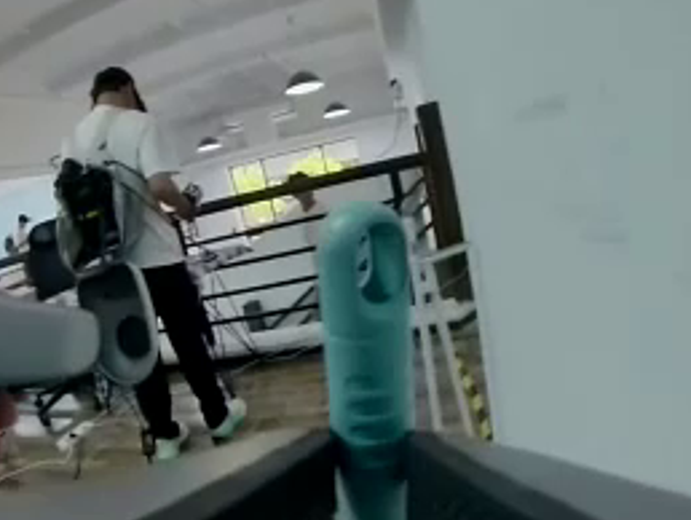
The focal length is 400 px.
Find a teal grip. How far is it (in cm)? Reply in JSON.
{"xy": [362, 247], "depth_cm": 9.9}
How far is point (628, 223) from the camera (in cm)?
21.7
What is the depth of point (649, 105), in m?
0.171
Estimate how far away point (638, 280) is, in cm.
21.3
